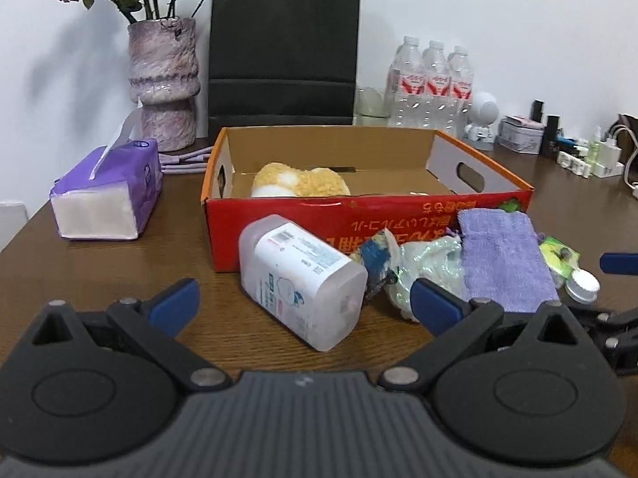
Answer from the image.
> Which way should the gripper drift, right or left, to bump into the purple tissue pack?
left
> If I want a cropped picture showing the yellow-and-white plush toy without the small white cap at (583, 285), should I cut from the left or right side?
right
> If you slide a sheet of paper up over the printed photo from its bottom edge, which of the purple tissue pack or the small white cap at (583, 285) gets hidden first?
the small white cap
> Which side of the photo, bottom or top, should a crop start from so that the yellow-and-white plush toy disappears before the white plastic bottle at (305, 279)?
top
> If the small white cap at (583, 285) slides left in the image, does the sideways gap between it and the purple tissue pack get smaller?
yes
